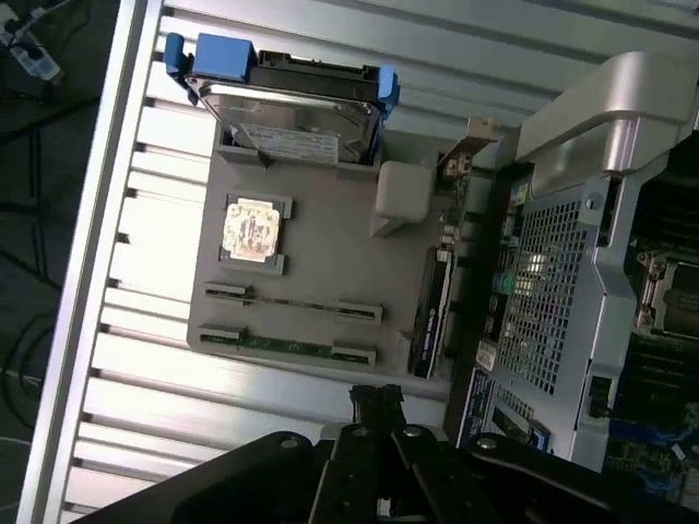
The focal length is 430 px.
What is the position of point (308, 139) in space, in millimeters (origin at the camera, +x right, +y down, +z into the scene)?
(-26, -84, 282)

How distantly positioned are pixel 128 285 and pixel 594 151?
1.203 feet

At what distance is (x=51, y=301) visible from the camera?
47.40 inches

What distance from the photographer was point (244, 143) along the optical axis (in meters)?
0.32

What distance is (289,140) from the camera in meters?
0.29

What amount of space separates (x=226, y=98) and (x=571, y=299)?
0.22 metres

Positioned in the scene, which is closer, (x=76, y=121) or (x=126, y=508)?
(x=126, y=508)

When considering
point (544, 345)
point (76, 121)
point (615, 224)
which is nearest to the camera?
point (615, 224)

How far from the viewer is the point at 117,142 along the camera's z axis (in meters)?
0.37

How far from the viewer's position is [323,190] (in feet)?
1.20

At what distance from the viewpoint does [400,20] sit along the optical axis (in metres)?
0.38

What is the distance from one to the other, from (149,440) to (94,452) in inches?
1.95

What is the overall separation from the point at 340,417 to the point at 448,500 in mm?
310

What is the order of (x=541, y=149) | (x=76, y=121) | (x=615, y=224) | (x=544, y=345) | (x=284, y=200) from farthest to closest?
1. (x=76, y=121)
2. (x=284, y=200)
3. (x=541, y=149)
4. (x=544, y=345)
5. (x=615, y=224)

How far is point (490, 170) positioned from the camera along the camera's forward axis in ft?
1.23

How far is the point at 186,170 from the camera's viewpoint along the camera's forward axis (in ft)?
1.22

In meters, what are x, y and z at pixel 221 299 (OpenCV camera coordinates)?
(-0.100, 0.025, 0.339)

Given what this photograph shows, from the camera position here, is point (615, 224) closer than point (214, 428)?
Yes

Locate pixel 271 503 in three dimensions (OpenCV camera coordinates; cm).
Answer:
(-1.7, 5.3, 9.5)

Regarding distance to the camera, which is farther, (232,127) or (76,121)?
(76,121)

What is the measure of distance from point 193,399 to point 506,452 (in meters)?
0.33

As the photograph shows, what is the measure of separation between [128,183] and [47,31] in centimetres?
122.2

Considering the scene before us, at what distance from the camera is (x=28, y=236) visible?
117.8cm
